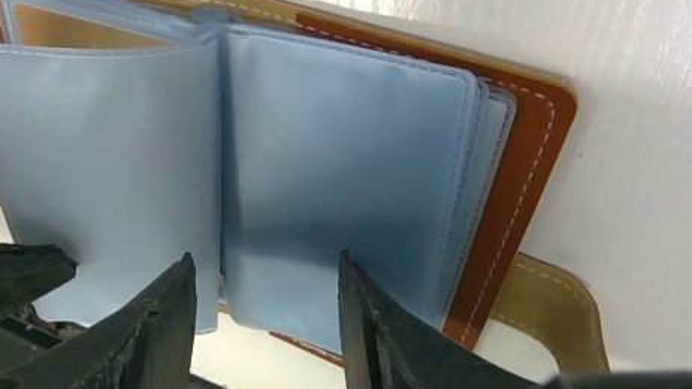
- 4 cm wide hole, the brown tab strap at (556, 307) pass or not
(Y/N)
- Y.
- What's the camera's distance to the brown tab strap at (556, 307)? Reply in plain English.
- From the lens, the brown tab strap at (556, 307) is about 13.3 cm away.
